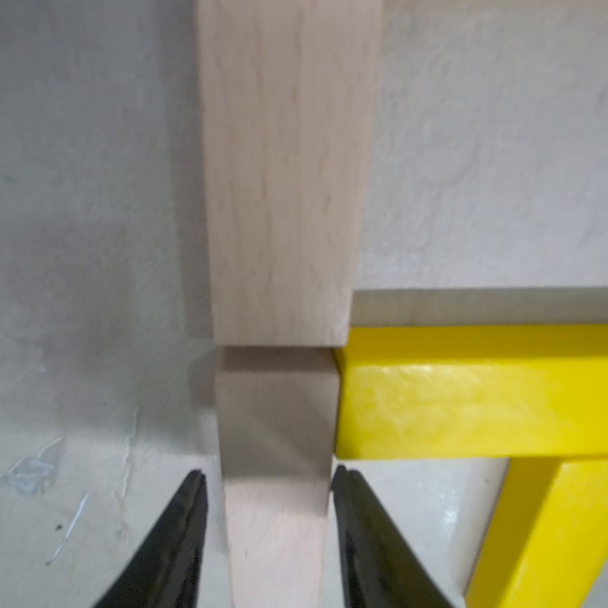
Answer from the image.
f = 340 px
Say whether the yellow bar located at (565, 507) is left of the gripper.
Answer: no
